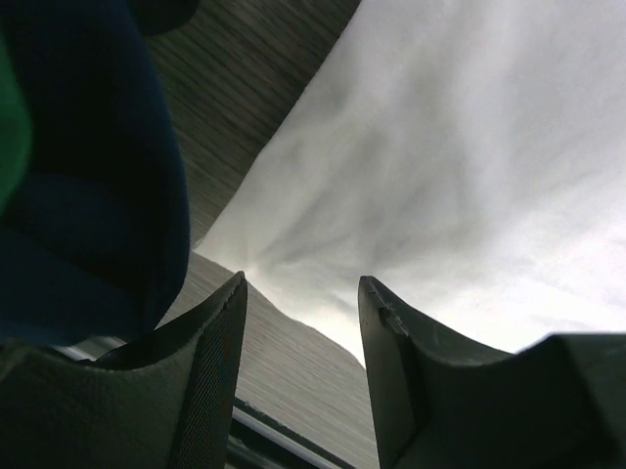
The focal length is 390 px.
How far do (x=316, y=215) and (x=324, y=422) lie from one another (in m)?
0.13

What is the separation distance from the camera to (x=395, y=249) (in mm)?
151

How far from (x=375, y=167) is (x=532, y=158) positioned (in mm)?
51

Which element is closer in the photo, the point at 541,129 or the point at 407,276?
the point at 541,129

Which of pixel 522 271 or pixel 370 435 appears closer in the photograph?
pixel 522 271

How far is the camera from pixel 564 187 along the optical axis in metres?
0.13

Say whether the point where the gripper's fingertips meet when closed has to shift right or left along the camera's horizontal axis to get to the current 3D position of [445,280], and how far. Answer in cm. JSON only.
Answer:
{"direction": "right", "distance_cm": 5.6}

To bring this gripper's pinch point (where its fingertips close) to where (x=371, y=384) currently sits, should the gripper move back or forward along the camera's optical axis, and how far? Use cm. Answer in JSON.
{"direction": "back", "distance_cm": 2.8}

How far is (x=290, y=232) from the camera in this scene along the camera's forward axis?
154mm

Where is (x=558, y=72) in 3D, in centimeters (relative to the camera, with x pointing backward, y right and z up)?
(-11.1, 7.2, 4.8)

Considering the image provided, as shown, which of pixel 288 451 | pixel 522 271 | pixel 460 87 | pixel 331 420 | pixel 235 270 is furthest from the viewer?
pixel 288 451

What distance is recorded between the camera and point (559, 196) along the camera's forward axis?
13.0 cm

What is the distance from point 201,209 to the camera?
156 mm

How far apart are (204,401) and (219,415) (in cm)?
1.8

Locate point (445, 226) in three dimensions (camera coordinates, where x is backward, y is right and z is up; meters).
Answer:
(-0.142, 0.049, 0.004)

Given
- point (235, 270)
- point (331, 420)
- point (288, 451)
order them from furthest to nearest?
1. point (288, 451)
2. point (331, 420)
3. point (235, 270)

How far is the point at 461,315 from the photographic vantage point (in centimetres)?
16.2

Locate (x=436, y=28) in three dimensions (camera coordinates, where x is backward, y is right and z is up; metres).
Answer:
(-0.111, 0.036, 0.060)

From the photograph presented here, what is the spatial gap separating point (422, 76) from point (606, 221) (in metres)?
0.08

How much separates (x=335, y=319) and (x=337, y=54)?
0.357ft

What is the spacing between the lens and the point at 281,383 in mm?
205

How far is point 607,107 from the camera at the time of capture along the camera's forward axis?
0.373 feet

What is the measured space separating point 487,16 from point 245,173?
0.09 m

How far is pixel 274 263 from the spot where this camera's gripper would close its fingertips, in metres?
0.02

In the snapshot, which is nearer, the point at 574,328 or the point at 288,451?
the point at 574,328

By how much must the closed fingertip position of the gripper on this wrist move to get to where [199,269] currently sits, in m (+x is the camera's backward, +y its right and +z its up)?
(-0.023, -0.048, 0.004)

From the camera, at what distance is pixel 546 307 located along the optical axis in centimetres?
15.3
